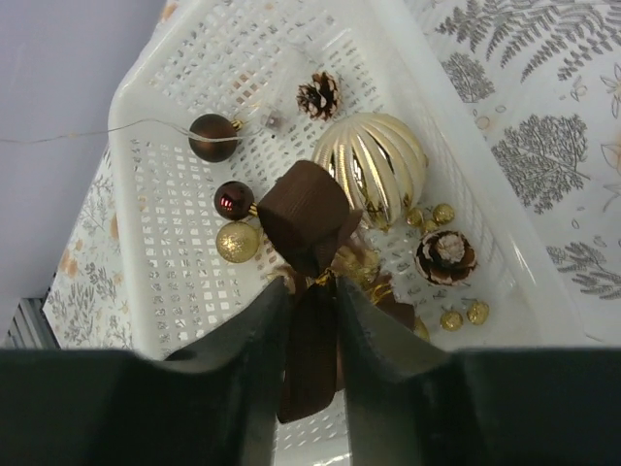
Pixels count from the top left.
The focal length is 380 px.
### If every pixel's x is replaced by image width minus x, does the pine cone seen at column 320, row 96 then sit to the right or left of the brown ball seen at column 214, row 126?
left

### Suppose this picture is shown in a mirrored, selfie-style preview. Does the brown ball seen at column 214, row 126 appear on the right or left side of the pine cone?
right

### With y pointing up, when moving the mouse from the pine cone to the glitter gold ball seen at column 238, row 242, is the vertical offset negative or positive?
negative

### If a scanner read this picture from top to bottom, which of the pine cone or the glitter gold ball seen at column 238, row 242 would get scanned first?
the pine cone

